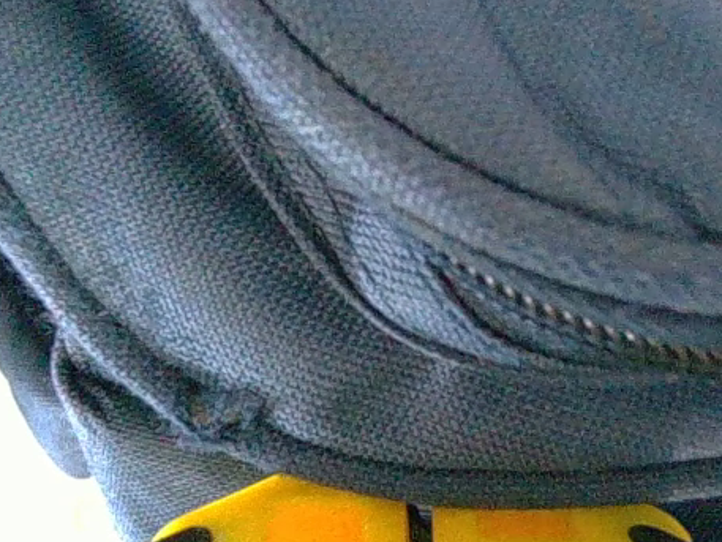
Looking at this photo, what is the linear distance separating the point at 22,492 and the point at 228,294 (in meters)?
0.234

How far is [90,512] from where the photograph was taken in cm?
24.8

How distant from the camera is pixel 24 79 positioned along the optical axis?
3.02 inches

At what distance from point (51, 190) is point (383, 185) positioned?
43 millimetres

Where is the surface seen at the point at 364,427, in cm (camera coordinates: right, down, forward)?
(0.0, 1.8, 7.2)

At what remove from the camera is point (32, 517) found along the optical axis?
0.255 meters

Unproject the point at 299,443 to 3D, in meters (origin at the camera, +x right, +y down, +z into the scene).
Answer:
(-0.007, 0.020, 0.074)

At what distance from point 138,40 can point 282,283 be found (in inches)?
1.41

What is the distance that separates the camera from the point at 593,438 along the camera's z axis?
0.225 feet

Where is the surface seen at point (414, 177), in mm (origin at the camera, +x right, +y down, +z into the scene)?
(5, -9, 61)

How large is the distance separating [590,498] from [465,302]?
1.00 inches

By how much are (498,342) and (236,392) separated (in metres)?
0.032

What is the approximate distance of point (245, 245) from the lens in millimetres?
75

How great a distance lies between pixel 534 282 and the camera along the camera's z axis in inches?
2.40

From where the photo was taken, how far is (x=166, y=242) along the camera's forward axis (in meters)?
0.076

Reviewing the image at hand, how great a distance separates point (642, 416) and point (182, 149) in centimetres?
6.3

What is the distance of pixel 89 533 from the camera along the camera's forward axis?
9.67 inches

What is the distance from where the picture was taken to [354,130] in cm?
6.2
